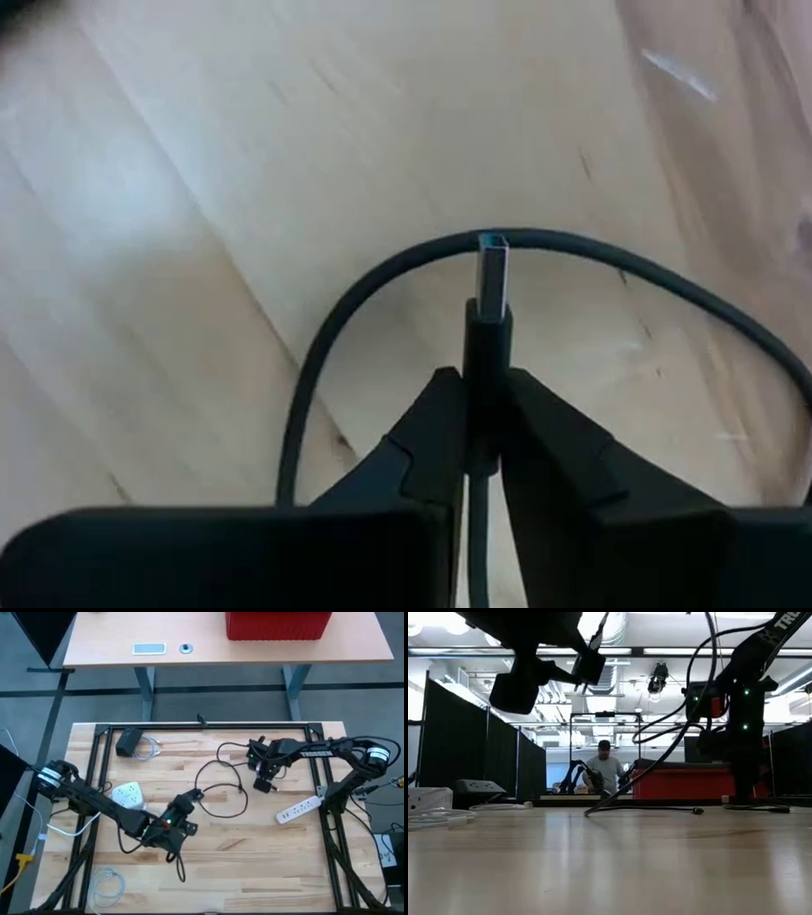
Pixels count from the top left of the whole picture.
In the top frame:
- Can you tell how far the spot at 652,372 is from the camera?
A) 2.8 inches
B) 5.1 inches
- B
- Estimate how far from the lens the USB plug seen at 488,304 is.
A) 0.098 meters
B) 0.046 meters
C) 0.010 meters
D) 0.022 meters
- A
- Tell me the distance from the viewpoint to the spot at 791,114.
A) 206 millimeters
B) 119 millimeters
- B
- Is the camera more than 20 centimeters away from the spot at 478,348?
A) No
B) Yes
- A
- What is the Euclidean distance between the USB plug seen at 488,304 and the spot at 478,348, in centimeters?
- 0.8 centimeters
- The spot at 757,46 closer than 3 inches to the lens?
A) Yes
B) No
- B
